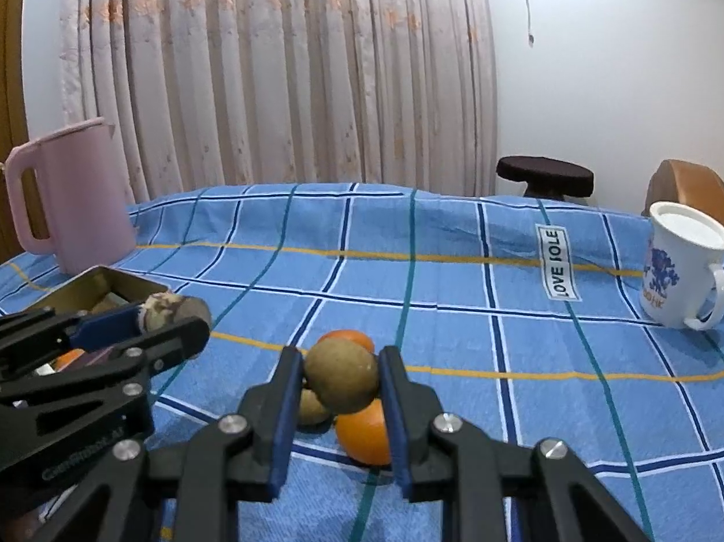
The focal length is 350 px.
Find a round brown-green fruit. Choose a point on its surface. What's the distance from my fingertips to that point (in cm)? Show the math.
Where the fingertips would meet: at (339, 366), depth ≈ 12.9 cm
Round brown-green fruit: at (342, 374), depth ≈ 10.9 cm
Ahead = object depth − fingertip depth = 10.9 − 12.9 = -2.0 cm
Right of the fingertips ≈ 0.1 cm
Down from the fingertips ≈ -0.3 cm
Distance = √(ahead² + right² + down²) = √((-2.0)² + 0.1² + (-0.3)²) = 2.0 cm
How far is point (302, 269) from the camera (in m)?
0.376
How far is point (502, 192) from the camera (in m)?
2.362
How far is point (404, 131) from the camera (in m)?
1.708
